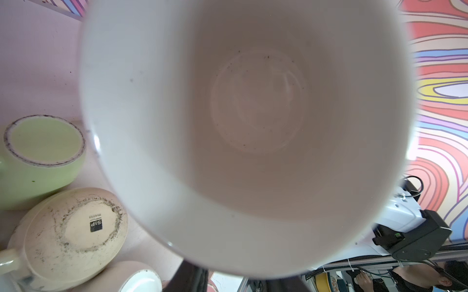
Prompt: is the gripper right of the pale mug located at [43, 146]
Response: Yes

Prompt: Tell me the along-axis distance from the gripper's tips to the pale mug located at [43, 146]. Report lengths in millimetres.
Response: 87

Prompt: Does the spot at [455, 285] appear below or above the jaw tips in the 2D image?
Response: Below

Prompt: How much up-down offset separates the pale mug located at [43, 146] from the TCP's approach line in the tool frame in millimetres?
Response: up by 11

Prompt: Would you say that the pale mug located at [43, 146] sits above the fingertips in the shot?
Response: Yes

